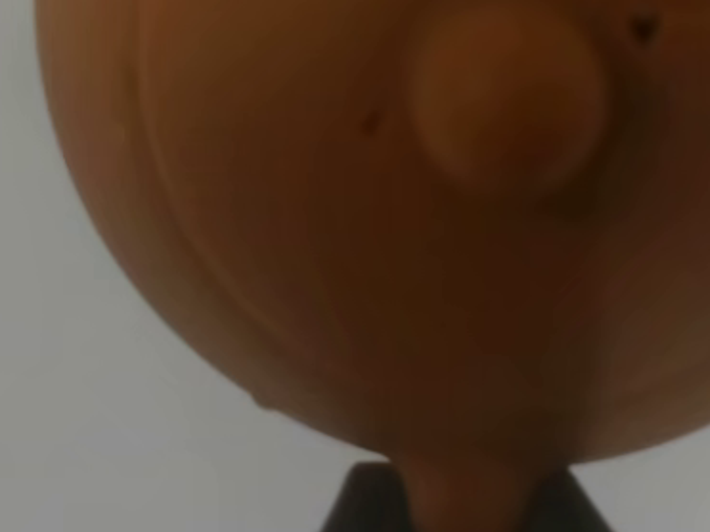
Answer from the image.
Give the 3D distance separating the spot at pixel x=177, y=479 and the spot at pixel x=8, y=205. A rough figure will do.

Approximately 3 inches

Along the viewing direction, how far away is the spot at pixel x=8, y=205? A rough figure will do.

Approximately 12 inches

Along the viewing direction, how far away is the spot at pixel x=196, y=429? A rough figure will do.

Approximately 13 inches

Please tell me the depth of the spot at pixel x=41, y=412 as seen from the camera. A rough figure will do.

Approximately 13 inches

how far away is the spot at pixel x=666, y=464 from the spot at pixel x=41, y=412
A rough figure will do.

Approximately 7 inches

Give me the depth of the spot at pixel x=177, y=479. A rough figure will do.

Approximately 13 inches

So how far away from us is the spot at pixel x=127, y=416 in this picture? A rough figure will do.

Approximately 13 inches

